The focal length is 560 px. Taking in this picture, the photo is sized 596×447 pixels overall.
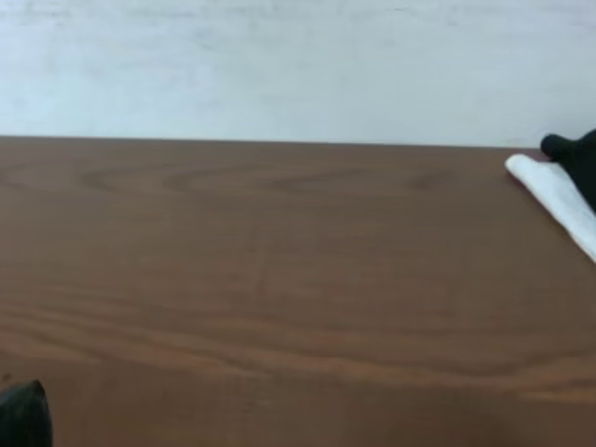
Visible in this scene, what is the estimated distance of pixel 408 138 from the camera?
1.959 feet

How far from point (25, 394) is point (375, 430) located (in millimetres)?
234

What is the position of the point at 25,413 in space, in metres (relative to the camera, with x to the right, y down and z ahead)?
(-0.042, 0.030, 0.088)

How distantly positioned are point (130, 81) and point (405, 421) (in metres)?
0.486

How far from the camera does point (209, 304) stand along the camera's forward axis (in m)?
0.391

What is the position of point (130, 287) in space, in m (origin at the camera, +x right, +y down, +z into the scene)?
(-0.121, 0.046, 0.412)

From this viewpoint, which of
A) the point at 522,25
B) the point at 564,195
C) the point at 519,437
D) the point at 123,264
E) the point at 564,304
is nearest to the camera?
the point at 519,437

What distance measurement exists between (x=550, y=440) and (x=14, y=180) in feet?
1.758

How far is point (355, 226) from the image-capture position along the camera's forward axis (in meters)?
0.468

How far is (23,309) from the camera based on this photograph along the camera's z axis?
39.7 centimetres

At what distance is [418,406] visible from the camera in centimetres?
30.4

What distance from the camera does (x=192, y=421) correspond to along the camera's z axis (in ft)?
0.999

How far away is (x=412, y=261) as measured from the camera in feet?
1.376

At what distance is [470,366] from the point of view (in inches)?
12.84

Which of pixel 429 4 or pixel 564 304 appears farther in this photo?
pixel 429 4

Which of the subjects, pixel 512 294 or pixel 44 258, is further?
pixel 44 258

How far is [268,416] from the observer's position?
305 mm

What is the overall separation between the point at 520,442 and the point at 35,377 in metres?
0.277

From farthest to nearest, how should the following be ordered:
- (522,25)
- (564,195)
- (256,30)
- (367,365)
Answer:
(256,30) > (522,25) > (564,195) > (367,365)

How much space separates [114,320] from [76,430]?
3.56 inches

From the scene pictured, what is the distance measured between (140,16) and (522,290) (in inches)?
18.09

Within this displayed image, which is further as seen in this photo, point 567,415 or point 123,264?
point 123,264

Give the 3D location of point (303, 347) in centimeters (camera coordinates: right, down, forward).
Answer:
(0.4, 7.7, 34.8)
